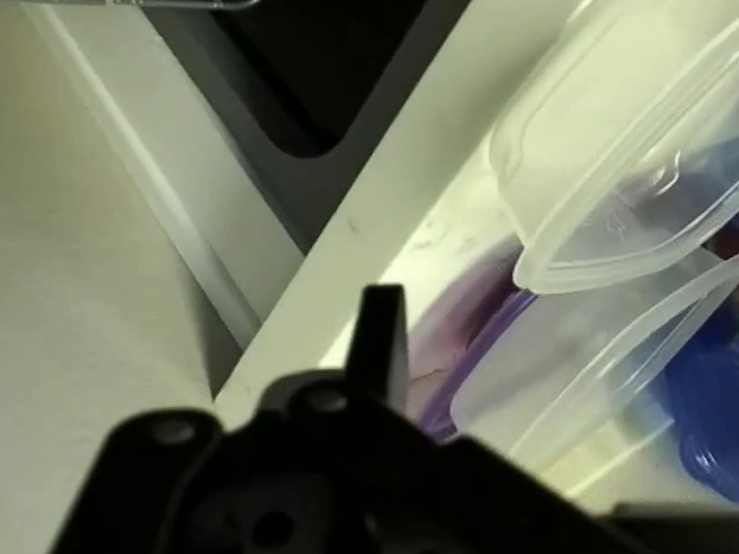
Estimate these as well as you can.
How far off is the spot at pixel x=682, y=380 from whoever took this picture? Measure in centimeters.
Estimated at 59.2cm.

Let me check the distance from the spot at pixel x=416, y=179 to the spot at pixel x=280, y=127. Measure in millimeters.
Around 166mm.

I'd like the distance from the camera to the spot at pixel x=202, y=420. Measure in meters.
Somewhere near 0.115m.

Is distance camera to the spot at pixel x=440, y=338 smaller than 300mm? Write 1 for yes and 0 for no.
0

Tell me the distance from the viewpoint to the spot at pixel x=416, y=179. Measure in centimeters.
Roughly 34.1cm.

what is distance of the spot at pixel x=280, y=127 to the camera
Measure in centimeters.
It's roughly 48.6cm from the lens.

